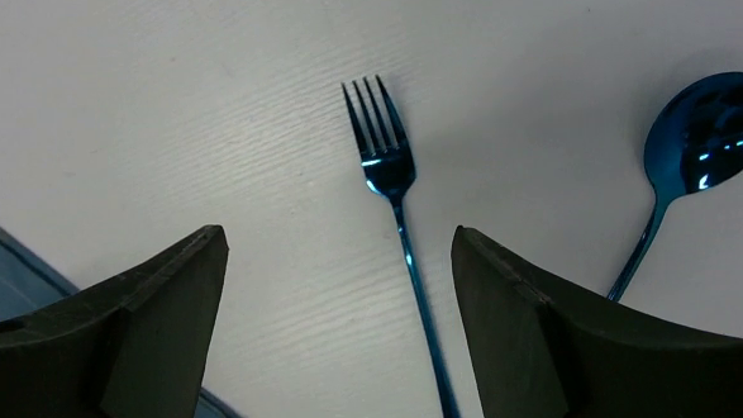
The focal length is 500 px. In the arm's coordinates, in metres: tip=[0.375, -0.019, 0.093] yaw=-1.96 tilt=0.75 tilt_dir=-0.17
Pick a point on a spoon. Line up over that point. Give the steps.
Spoon: at (696, 139)
Where the gripper would land: (376, 187)
Error right in the image ≈ 0.123 m
Error up in the image ≈ 0.025 m
Image right, in the arm's axes = (cos(yaw), sin(yaw)) = (cos(-1.96), sin(-1.96)) = (-0.379, -0.925)
Image up, in the arm's axes = (-sin(yaw), cos(yaw)) = (0.925, -0.379)
Move = error right × image right + error up × image up = 0.123 × (-0.379, -0.925) + 0.025 × (0.925, -0.379) = (-0.023, -0.123) m
New position = tip + move = (0.375, -0.019) + (-0.023, -0.123) = (0.352, -0.142) m
Length of the move = √((-0.023)² + (-0.123)²) = 0.125 m
Lined up to begin with (within 0.02 m)? 0.125 ≥ 0.02, so no
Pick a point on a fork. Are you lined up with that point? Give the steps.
Fork: at (386, 158)
Where the gripper would land: (376, 187)
Error right in the image ≈ 0.005 m
Error up in the image ≈ 0.014 m
Image right, in the arm's axes = (cos(yaw), sin(yaw)) = (cos(-1.96), sin(-1.96)) = (-0.379, -0.925)
Image up, in the arm's axes = (-sin(yaw), cos(yaw)) = (0.925, -0.379)
Move = error right × image right + error up × image up = 0.005 × (-0.379, -0.925) + 0.014 × (0.925, -0.379) = (0.011, -0.010) m
New position = tip + move = (0.375, -0.019) + (0.011, -0.010) = (0.386, -0.029) m
Length of the move = √(0.011² + (-0.010)²) = 0.015 m
Lined up (within 0.02 m)? 0.015 < 0.02, so yes
